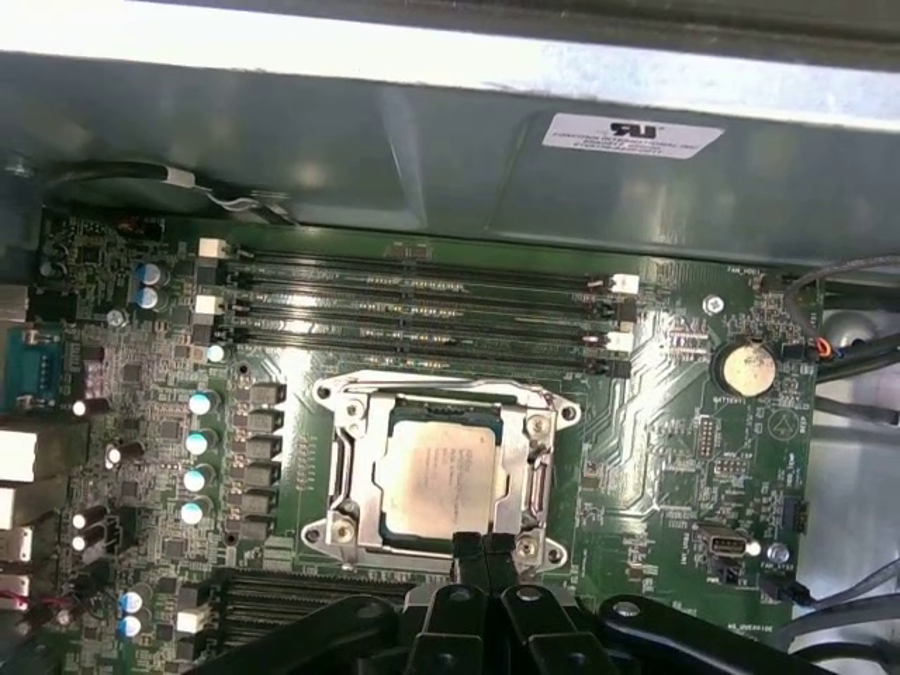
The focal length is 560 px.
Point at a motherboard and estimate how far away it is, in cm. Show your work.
Pixel: (304, 404)
Opposite edges: (41, 439), (803, 491)
Span in pixels = sqrt((803 - 41)^2 + (491 - 439)^2) = 764 px
True span: about 28.1 cm
Distance from the camera = focal length * true span / span in pixels = 560 * 28.1 / 764 = 20.6 cm
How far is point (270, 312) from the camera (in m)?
0.21
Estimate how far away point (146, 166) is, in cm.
16.0
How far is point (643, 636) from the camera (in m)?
0.10
